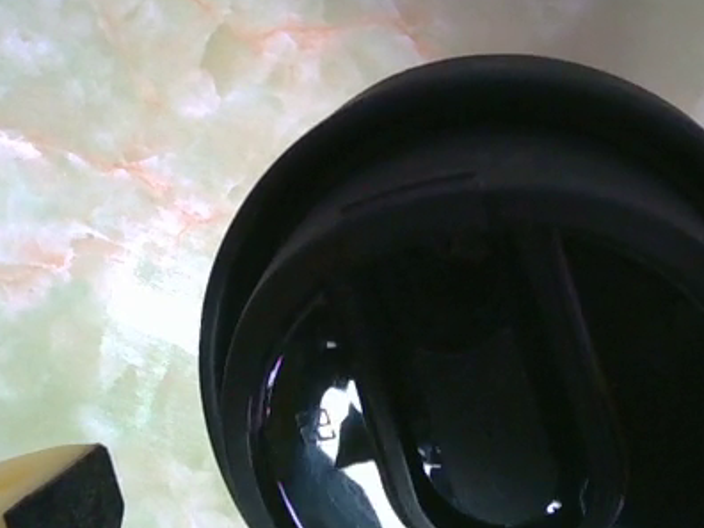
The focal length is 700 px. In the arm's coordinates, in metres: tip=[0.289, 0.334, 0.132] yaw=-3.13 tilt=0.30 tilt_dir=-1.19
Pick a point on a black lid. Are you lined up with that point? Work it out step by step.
Black lid: pixel (512, 349)
Where the gripper would land: (438, 465)
Error right in the picture ≈ 0.010 m
Error up in the picture ≈ 0.018 m
Picture right, in the arm's axes = (cos(yaw), sin(yaw)) = (cos(-3.13), sin(-3.13)) = (-1.000, -0.012)
Picture up, in the arm's axes = (-sin(yaw), cos(yaw)) = (0.012, -1.000)
Move = error right * picture right + error up * picture up = 0.010 * (-1.000, -0.012) + 0.018 * (0.012, -1.000) = (-0.010, -0.018) m
Goal = tip + move = (0.289, 0.334) + (-0.010, -0.018) = (0.279, 0.316) m
Distance to move = sqrt((-0.010)^2 + (-0.018)^2) = 0.021 m
Lined up (within 0.02 m)? 0.021 >= 0.02, so no
